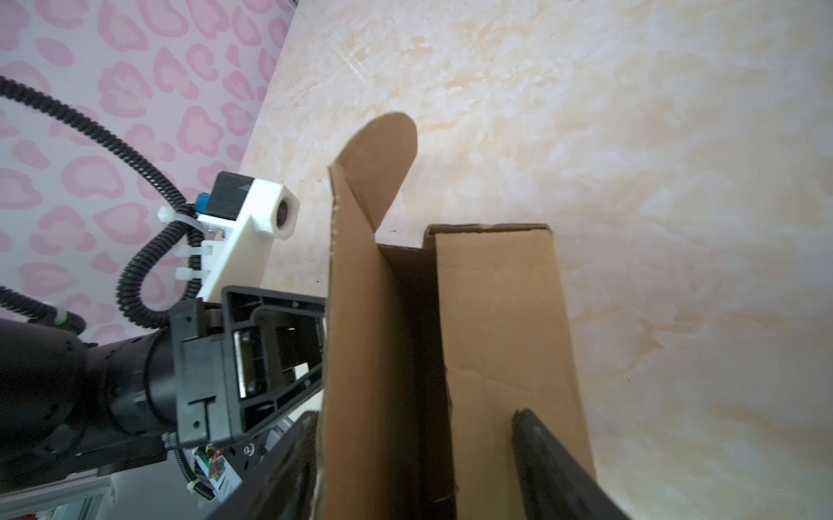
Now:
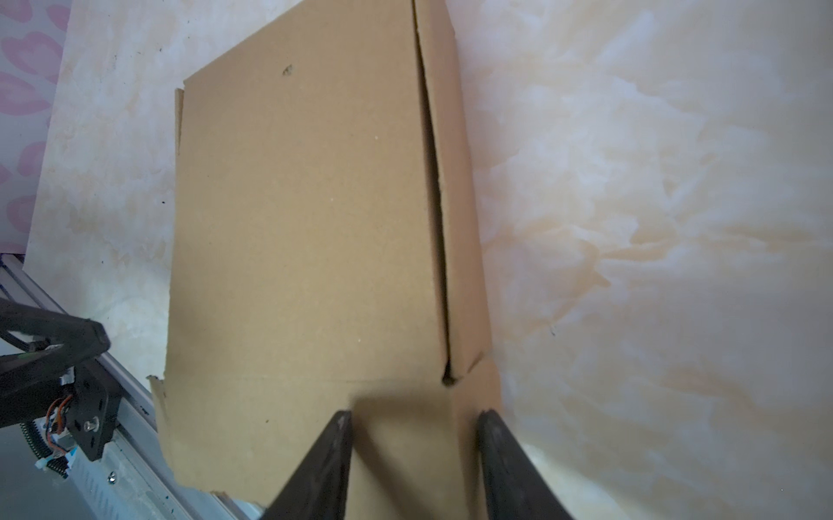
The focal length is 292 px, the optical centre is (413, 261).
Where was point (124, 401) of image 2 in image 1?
[273, 431]
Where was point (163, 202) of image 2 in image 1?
[317, 281]
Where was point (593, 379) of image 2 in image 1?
[660, 411]
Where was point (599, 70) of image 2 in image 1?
[639, 217]
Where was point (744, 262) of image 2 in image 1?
[749, 335]
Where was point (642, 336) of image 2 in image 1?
[690, 381]
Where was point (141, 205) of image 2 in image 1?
[298, 282]
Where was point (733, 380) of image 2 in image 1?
[756, 411]
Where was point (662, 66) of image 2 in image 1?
[679, 217]
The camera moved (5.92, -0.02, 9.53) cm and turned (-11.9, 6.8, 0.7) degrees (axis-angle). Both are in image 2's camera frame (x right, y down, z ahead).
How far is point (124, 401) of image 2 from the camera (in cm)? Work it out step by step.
Same point in image 1: (273, 431)
Lens distortion: small, but non-square pixels can throw off triangulation
Depth ≈ 27.6 cm
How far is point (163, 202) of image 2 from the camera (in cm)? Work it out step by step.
Same point in image 1: (317, 281)
Lens distortion: small
Corrected for the turn = (317, 281) rotated by (11.9, -6.8, -0.7) degrees = (276, 221)
Disparity in x = 276 − 163 = 113 px
Pixels from centre = 276 − 413 = -137 px
Depth = (focal length × move right − pixels from centre × move ahead) / disparity = (292 × 5.92 − (-137) × 9.53) / 113 = (1728.64 − (-1305.61)) / 113 = 3034.25 / 113 = 26.9 cm
